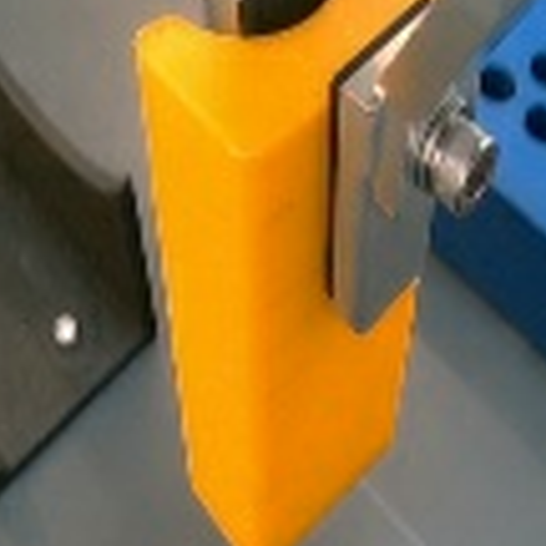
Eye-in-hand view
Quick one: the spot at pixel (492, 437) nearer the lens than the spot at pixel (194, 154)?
no
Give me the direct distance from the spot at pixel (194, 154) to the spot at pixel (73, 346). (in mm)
218 mm
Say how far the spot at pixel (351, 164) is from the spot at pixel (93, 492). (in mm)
217 mm
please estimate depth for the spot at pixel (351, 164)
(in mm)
131 mm
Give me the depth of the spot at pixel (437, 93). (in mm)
118 mm
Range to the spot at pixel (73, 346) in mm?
339 mm
